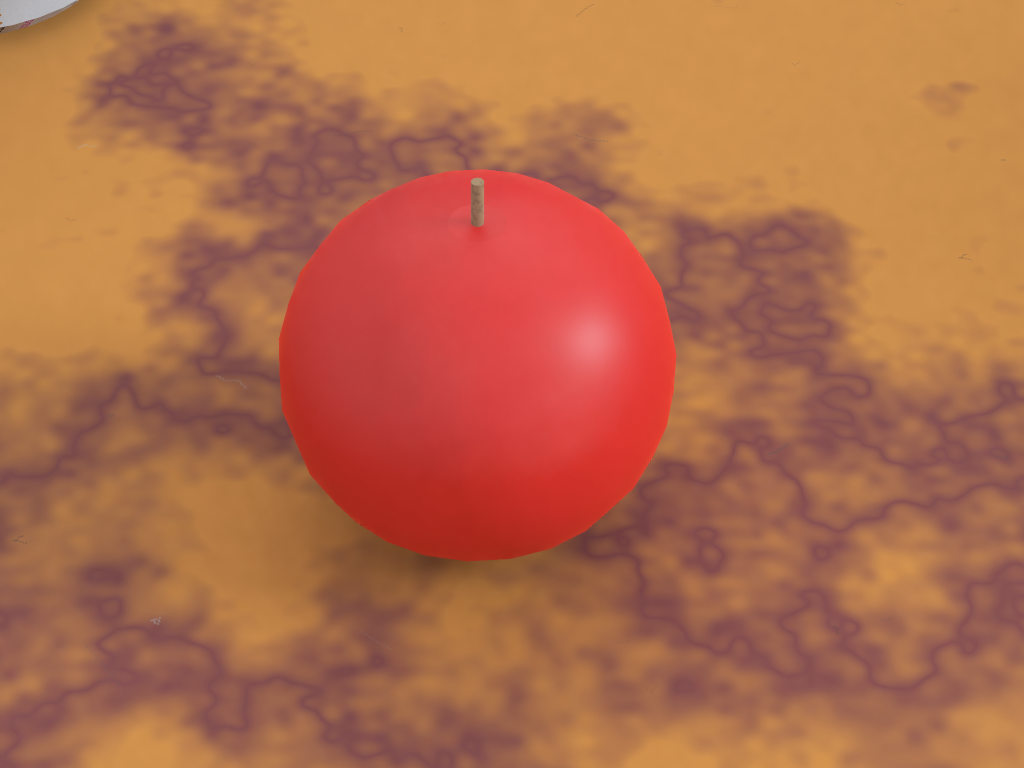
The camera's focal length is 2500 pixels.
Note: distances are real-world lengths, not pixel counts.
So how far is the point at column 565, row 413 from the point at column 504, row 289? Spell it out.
Three centimetres.

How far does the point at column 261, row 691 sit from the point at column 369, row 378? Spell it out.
Seven centimetres.

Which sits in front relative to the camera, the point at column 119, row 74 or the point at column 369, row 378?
The point at column 369, row 378.

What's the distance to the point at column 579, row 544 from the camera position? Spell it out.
Fifty-three centimetres.

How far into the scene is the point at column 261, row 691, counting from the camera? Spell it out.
Fifty centimetres.

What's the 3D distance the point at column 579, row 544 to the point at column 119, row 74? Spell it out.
Twenty centimetres.

